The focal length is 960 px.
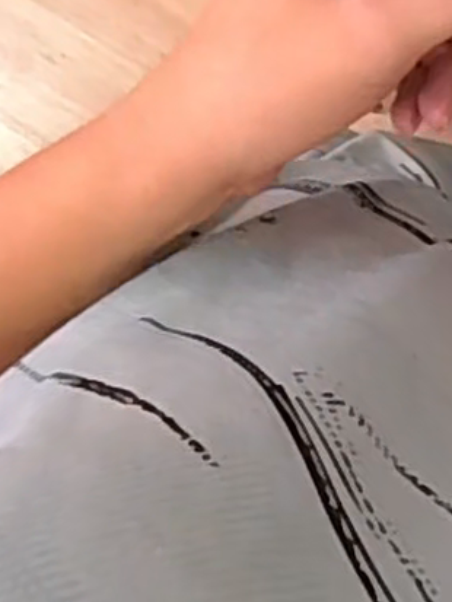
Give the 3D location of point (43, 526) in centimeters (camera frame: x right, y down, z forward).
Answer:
(-3.6, 4.4, 19.8)

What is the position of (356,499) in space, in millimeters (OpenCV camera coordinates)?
(30, 44, 228)

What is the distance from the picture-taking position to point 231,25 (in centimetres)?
29.0

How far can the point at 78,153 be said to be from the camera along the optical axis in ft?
1.00

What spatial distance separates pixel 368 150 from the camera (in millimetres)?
477

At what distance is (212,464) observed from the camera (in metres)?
0.22

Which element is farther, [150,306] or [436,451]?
[150,306]

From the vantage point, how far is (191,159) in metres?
0.30

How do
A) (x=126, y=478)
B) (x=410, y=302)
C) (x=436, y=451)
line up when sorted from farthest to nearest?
1. (x=410, y=302)
2. (x=436, y=451)
3. (x=126, y=478)

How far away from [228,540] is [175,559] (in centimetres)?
1.3

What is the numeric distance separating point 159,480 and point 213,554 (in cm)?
2.1

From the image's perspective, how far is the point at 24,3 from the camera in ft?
4.50

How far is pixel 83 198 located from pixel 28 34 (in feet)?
3.81

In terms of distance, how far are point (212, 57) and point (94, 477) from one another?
0.14 metres

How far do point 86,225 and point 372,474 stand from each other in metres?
0.12

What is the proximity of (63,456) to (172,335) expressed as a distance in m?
0.07

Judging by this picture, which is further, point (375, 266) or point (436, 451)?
point (375, 266)

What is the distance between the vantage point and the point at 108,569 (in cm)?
19.3

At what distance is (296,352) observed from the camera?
260mm

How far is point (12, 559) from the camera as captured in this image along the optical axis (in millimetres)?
192

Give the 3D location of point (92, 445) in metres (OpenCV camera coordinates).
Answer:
(-0.030, 0.032, 0.223)

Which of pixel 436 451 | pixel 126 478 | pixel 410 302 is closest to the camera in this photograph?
pixel 126 478
